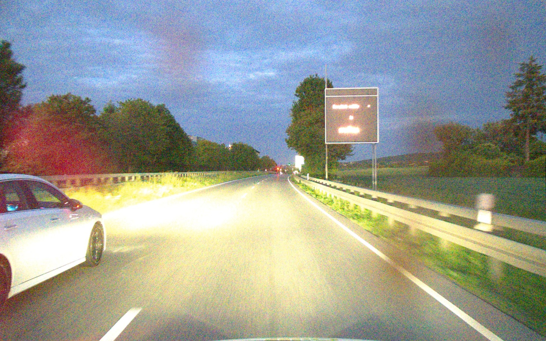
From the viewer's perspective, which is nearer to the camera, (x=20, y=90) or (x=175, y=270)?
(x=175, y=270)

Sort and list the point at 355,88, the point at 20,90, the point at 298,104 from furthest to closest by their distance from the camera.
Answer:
the point at 298,104, the point at 20,90, the point at 355,88

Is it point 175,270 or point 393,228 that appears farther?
point 393,228

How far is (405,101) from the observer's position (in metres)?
30.7

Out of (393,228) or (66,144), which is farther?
(66,144)

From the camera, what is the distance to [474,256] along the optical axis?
869 cm

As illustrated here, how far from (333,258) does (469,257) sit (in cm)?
284

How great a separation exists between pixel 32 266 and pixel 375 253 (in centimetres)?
565

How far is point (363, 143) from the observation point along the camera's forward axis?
31276 mm

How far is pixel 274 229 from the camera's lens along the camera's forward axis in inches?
467

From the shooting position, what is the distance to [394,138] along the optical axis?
31.1 meters

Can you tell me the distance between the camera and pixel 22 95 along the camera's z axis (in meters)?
34.0

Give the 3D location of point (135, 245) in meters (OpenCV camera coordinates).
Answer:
(-2.81, 1.47, 9.11)

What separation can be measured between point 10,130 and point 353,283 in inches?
1346

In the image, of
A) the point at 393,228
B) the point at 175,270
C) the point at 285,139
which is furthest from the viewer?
the point at 285,139

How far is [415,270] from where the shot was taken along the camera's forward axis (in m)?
7.05

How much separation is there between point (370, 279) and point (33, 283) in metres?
4.33

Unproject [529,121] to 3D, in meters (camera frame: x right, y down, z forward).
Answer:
(34.61, -6.07, 63.15)

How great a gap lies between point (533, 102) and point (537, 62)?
17.8ft

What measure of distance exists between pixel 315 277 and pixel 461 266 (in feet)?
9.81

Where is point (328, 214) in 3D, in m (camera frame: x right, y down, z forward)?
(1.79, 1.56, 16.11)

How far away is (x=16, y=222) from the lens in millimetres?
4845

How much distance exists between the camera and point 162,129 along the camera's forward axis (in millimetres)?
68090
